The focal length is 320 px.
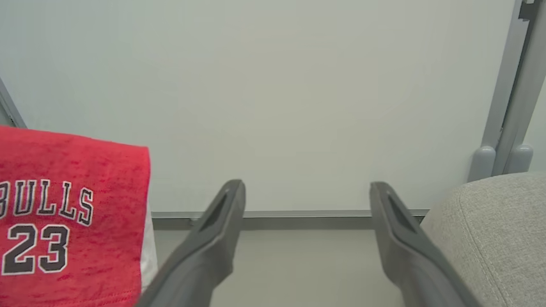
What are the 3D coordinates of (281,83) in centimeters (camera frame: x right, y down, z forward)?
(1.7, -12.7, 57.5)

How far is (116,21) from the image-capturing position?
560 mm

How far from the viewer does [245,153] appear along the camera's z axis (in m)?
0.662

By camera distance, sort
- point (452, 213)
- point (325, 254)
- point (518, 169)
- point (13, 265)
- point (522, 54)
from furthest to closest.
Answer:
point (325, 254) > point (518, 169) > point (522, 54) > point (452, 213) > point (13, 265)

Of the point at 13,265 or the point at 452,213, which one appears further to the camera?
the point at 452,213

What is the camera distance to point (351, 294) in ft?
1.958

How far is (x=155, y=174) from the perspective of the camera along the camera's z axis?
0.726 meters

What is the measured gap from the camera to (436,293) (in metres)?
0.065

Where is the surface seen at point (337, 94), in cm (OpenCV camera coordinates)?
(11.8, -10.7, 56.9)

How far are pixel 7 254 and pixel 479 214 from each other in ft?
1.273

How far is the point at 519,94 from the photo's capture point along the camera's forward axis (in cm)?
51.8

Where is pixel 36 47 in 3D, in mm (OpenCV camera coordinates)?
(-441, -197, 609)

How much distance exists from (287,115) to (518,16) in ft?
1.339

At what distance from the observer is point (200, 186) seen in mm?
725

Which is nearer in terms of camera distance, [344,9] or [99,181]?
[99,181]

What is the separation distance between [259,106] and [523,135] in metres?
0.496

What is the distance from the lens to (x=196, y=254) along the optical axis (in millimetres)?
80

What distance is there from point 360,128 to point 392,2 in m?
0.220

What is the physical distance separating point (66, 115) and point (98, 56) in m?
0.167

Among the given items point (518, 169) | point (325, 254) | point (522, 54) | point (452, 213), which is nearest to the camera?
point (452, 213)

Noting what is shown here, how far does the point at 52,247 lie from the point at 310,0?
46.5 centimetres

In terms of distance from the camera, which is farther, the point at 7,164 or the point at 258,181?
the point at 258,181

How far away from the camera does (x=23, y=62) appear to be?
628mm
